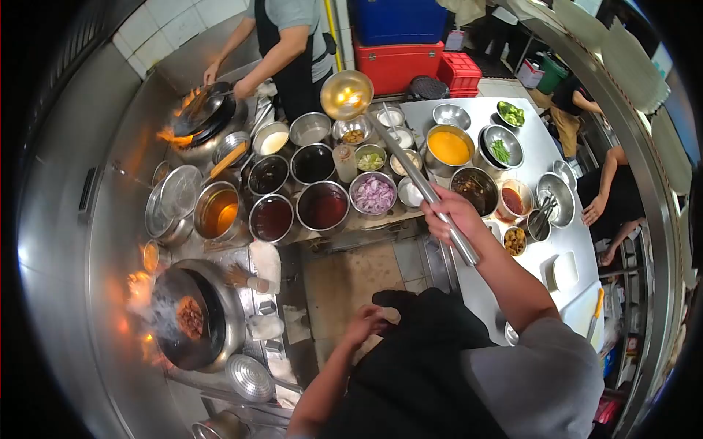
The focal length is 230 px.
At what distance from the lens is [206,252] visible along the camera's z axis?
913 mm

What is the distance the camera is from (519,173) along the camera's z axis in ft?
2.53

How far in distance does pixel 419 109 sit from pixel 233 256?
1028 millimetres

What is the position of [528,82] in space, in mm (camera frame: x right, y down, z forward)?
(2189, -1774, 1970)

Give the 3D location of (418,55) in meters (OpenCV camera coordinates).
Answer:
(0.432, -1.262, 1.389)

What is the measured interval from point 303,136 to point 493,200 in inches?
32.35

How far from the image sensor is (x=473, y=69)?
1444 millimetres

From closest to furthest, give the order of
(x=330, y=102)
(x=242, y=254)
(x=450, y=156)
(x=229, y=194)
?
1. (x=330, y=102)
2. (x=450, y=156)
3. (x=242, y=254)
4. (x=229, y=194)

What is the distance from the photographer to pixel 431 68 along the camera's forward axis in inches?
60.78

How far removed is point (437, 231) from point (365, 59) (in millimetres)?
1567

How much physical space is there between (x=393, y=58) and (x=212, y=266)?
1.81 metres

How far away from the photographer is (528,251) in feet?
2.15

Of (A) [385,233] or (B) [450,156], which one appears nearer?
(B) [450,156]

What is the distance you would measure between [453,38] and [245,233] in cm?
314.4

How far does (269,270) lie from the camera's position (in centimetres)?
78.8

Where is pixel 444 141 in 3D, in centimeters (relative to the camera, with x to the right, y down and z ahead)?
(29.4, -27.4, 74.7)

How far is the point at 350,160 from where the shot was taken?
71.6 centimetres

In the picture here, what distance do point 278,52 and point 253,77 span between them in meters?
0.14

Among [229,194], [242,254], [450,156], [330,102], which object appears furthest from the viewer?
[229,194]

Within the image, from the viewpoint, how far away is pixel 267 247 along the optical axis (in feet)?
2.69

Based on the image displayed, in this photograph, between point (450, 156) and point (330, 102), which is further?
point (450, 156)

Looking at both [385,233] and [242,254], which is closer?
[242,254]

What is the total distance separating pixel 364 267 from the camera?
157.5cm
